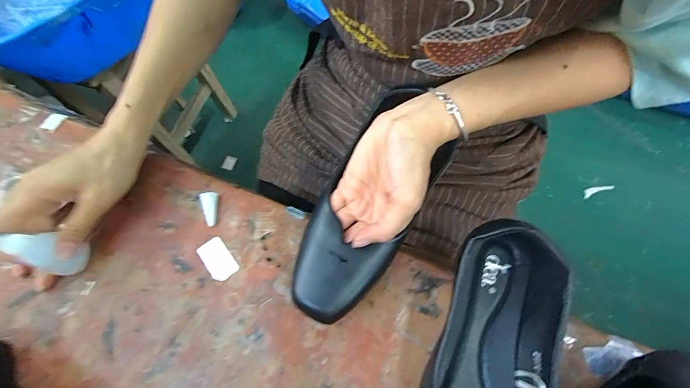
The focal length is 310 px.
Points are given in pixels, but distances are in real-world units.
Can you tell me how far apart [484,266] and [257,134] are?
3.703 ft

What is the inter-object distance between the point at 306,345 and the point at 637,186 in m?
1.311

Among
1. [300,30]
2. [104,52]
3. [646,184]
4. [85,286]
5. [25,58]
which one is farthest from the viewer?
[300,30]

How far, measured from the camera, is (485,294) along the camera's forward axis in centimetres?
25.6

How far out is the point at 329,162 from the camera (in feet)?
1.334

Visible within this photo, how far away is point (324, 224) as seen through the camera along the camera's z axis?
0.267 metres

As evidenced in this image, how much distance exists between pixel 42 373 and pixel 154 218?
0.144 meters

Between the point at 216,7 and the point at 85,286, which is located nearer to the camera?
the point at 85,286

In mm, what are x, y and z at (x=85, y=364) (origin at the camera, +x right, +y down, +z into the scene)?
(-210, 138, 253)

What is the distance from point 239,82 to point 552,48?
3.765 ft

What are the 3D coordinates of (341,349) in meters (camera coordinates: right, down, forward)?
(-0.003, 0.127, 0.253)

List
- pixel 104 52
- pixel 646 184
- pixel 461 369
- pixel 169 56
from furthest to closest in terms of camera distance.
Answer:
1. pixel 646 184
2. pixel 104 52
3. pixel 169 56
4. pixel 461 369

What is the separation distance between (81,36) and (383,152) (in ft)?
2.038

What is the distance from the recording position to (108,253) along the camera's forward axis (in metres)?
0.292

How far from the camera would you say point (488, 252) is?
266 millimetres

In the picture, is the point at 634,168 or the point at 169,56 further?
the point at 634,168

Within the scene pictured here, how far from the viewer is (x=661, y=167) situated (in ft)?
3.608

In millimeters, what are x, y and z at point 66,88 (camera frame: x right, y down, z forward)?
(-712, -269, 796)

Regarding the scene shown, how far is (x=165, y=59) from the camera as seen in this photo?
0.304 m

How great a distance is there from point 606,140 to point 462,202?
1.119 m

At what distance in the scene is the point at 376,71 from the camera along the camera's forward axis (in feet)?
0.952

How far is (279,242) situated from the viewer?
0.289m

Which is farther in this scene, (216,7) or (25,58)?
(25,58)
